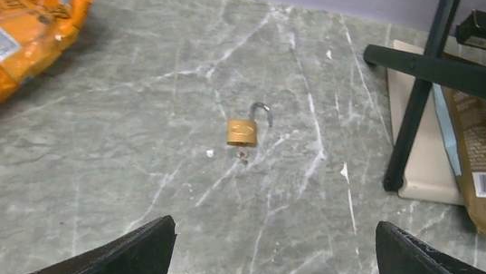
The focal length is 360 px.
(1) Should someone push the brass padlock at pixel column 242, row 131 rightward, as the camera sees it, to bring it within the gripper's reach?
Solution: Yes
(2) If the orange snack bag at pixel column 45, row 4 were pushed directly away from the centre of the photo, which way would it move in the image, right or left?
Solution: Left
